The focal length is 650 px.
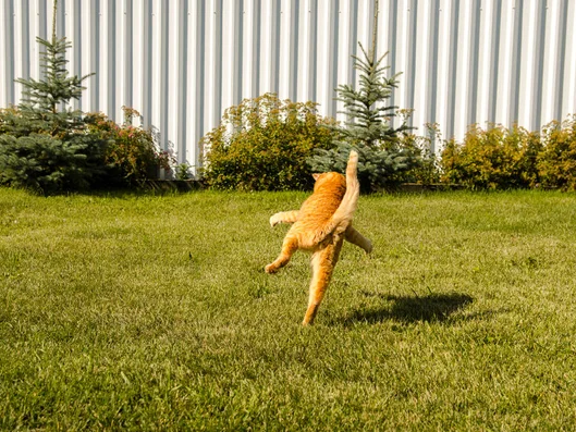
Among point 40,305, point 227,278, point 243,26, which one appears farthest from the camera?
point 243,26

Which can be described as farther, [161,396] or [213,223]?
[213,223]

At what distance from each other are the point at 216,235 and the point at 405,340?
11.9 ft

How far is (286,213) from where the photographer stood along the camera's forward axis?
153 inches

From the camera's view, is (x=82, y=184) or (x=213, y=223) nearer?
(x=213, y=223)

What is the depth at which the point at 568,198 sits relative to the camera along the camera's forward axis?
988 cm

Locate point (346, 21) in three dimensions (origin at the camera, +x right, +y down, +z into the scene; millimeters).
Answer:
(1107, -3670, 12135)

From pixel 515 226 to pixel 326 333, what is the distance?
4601mm

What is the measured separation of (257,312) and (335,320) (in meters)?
0.52

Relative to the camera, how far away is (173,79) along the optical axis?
12560mm

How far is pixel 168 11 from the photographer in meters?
12.6

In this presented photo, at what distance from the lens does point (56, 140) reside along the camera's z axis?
9.83 meters

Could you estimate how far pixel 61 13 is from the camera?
12902mm

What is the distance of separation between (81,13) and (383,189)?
23.2 feet

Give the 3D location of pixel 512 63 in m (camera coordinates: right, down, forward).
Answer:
(4.11, -2.79, 11.76)

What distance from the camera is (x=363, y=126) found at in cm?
1047

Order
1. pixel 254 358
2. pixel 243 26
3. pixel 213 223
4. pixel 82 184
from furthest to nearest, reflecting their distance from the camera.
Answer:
1. pixel 243 26
2. pixel 82 184
3. pixel 213 223
4. pixel 254 358

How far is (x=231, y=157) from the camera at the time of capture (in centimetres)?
1087

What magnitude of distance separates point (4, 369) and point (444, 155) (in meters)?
9.38

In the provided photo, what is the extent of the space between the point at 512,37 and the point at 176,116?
21.1ft

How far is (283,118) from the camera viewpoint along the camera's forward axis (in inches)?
462

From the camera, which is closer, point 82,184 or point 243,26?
point 82,184

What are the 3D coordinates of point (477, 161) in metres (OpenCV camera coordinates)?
(3.24, -0.93, 11.00)
